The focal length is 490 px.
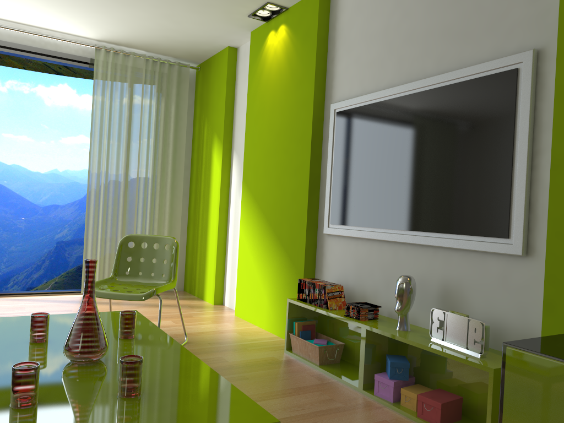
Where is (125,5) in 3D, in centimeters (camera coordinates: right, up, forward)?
(-131, 173, 409)

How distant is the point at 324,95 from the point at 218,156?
1721mm

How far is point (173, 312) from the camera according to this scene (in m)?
4.50

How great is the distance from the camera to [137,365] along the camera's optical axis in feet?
5.21

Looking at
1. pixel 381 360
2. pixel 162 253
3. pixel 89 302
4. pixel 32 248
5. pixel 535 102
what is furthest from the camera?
pixel 32 248

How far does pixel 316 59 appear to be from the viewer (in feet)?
11.8

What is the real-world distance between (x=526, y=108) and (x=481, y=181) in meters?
0.39

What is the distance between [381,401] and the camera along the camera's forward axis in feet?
8.41

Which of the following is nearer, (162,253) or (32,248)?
(162,253)

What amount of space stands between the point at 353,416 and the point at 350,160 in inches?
64.0

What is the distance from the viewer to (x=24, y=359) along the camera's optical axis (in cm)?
190

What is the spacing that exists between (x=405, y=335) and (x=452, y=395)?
1.14 feet

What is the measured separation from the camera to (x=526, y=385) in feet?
5.08

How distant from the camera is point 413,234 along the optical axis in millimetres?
2778

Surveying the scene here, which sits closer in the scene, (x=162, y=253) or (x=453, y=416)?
(x=453, y=416)

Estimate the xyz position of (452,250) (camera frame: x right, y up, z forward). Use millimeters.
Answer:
(898, -208, 2574)

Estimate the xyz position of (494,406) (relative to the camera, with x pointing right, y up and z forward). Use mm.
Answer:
(880, -810, 2025)

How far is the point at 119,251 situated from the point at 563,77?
290 centimetres

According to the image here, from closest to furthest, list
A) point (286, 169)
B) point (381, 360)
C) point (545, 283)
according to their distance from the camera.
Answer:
1. point (545, 283)
2. point (381, 360)
3. point (286, 169)

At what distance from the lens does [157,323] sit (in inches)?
160

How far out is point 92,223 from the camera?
5043 millimetres

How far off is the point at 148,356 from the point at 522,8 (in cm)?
231

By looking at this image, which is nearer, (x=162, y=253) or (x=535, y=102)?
(x=535, y=102)
